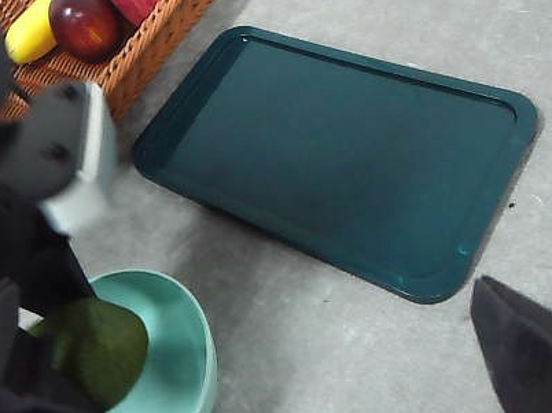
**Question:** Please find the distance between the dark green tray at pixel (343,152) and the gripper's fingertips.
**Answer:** approximately 32.3 cm

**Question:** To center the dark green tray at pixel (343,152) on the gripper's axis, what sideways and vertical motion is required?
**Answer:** right by 7.0 cm / down by 8.9 cm

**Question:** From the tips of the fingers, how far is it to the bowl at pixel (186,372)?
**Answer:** approximately 26.3 cm

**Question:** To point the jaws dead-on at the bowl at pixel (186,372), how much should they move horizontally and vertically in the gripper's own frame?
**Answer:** left by 3.5 cm / down by 18.1 cm

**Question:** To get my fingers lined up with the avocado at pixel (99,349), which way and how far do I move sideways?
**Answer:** left by 6.3 cm

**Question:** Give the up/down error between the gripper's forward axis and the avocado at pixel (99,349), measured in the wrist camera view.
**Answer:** down by 10.5 cm

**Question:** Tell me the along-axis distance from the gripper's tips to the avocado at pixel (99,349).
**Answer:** approximately 11.4 cm

